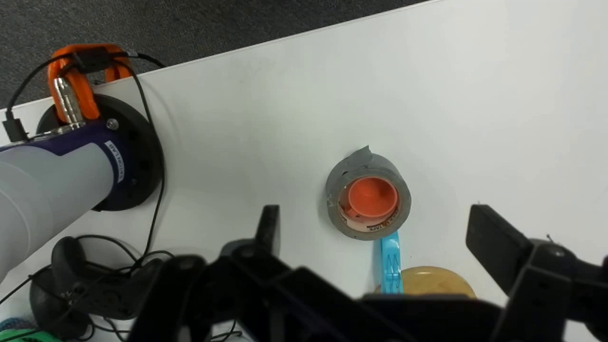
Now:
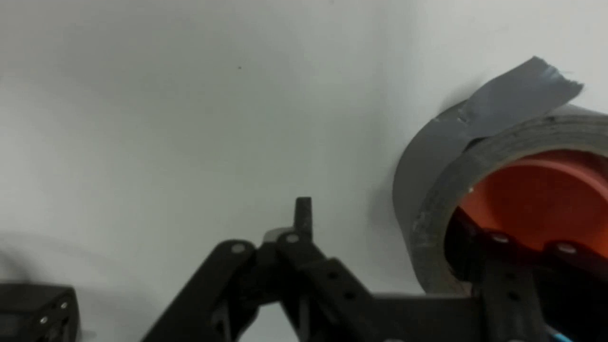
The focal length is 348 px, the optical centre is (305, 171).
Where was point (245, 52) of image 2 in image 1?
[267, 161]
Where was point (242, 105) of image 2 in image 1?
[268, 179]
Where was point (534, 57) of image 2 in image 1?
[367, 145]
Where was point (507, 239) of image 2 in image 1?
on the gripper
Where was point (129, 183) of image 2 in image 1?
[227, 215]
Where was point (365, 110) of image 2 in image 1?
[314, 174]
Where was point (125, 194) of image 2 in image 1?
[225, 219]
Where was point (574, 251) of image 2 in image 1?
on the gripper
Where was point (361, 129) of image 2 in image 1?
[314, 181]
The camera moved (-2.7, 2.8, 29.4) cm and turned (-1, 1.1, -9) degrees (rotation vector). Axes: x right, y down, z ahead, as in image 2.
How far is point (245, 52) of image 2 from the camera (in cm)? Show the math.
Same point in image 1: (267, 161)
Lens distortion: small
Without the rotation = (267, 161) rotated by (1, -1.1, 9) degrees = (263, 149)
Shift in y = 149 - 52 = 97 px
Pixels from centre = 149 - 171 = -22 px
Depth = (focal length * move down - pixels from centre * move ahead) / shift = (348 * 2.8 - (-22) * 29.4) / 97 = (974.4 - (-646.8)) / 97 = 1621.2 / 97 = 16.7 cm
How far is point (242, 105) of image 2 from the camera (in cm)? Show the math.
Same point in image 1: (268, 179)
Lens distortion: small
Without the rotation = (268, 179) rotated by (1, -1.1, 9) degrees = (261, 167)
Shift in y = 167 - 105 = 62 px
Pixels from centre = 167 - 171 = -4 px
Depth = (focal length * move down - pixels from centre * move ahead) / shift = (348 * 2.8 - (-4) * 29.4) / 62 = (974.4 - (-117.6)) / 62 = 1092 / 62 = 17.6 cm
